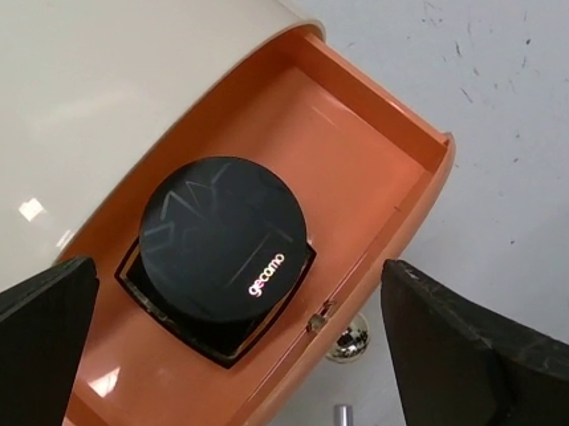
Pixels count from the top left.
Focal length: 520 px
### After a horizontal flip of this frame, like a selfie preview, where would the cream cylindrical box located at (39, 48) appear: right or left?
right

### If this image were displayed normally, would the part of the cream cylindrical box located at (39, 48) show up on the right or left half?
left

